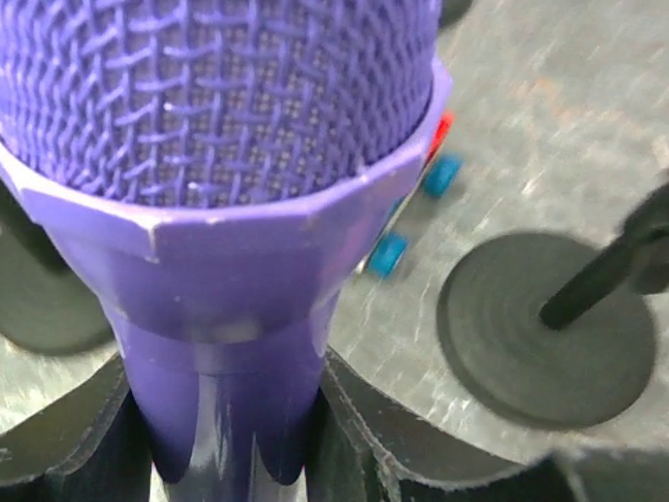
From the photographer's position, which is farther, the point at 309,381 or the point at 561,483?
the point at 309,381

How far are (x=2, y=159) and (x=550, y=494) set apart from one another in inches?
2.22

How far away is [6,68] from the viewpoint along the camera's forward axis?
0.174 ft

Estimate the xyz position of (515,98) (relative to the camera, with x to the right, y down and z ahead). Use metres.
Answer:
(0.117, -0.101, 0.430)

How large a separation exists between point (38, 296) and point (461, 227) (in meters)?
0.26

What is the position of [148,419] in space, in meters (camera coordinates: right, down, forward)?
(-0.032, 0.029, 0.097)

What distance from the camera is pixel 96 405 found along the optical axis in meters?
0.09

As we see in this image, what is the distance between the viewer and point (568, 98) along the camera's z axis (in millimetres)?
432

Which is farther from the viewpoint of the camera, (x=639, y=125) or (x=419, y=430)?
(x=639, y=125)

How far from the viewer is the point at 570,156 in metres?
0.41

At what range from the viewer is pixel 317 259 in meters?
0.07

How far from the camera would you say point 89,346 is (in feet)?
1.09

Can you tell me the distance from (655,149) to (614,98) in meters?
0.04

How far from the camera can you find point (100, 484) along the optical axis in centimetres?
7.2

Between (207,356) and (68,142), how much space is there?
33 millimetres

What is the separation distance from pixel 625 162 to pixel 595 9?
4.98 inches

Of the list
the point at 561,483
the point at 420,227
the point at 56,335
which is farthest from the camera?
the point at 420,227

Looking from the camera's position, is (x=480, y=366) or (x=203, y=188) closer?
(x=203, y=188)

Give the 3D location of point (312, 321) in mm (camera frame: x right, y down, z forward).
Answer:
(-3, 9, 80)

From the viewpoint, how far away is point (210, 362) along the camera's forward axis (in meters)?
0.08

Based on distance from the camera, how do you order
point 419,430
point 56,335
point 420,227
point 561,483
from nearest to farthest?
point 561,483, point 419,430, point 56,335, point 420,227

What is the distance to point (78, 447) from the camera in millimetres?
73

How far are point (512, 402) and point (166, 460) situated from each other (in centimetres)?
25.9
